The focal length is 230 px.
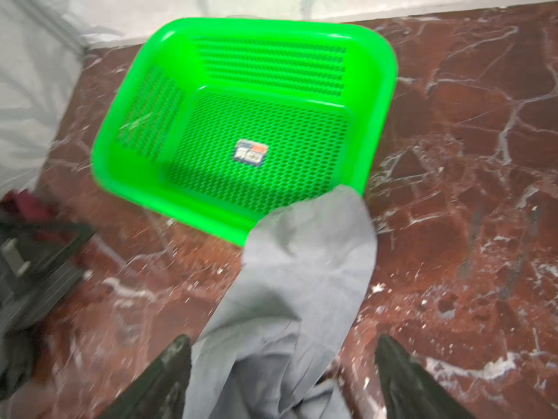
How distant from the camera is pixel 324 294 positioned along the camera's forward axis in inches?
11.60

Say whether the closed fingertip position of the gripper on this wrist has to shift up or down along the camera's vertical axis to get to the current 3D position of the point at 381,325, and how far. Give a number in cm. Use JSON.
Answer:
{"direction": "down", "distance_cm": 7.8}

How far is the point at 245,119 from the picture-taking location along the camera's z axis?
0.403 meters

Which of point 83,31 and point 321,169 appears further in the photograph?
point 83,31

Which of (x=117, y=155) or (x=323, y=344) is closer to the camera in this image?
(x=323, y=344)

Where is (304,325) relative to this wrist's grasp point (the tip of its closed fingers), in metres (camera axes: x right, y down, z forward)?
(0.032, 0.085, 0.201)

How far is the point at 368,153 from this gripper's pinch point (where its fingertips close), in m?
0.203

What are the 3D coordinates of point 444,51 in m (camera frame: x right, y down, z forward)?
(0.241, -0.215, 0.341)

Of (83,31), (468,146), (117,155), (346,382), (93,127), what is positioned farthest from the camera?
(83,31)

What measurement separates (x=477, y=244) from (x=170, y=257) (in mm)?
422

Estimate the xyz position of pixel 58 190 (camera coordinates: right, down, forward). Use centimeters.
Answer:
(-45.7, -3.6, 49.3)

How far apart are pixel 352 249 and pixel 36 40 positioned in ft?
2.678

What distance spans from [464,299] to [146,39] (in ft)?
2.429

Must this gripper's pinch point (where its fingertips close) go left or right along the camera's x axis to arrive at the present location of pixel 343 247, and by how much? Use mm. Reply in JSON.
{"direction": "right", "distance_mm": 63}

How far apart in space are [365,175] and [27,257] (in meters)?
0.314

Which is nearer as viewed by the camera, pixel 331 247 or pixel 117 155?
pixel 331 247

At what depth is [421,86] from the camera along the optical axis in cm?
33.8

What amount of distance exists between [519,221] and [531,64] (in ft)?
0.656

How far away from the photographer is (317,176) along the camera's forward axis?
1.132 feet

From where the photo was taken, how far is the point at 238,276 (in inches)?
13.49

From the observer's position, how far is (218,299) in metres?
0.342

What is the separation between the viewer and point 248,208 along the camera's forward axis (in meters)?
0.361

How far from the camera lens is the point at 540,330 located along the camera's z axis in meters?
0.239

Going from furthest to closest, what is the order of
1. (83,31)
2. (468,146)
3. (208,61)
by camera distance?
(83,31) > (208,61) > (468,146)

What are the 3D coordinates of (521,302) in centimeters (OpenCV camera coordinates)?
(26.0, 9.3, 24.9)

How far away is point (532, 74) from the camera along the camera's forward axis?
30.0cm

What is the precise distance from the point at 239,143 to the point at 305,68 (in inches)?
5.76
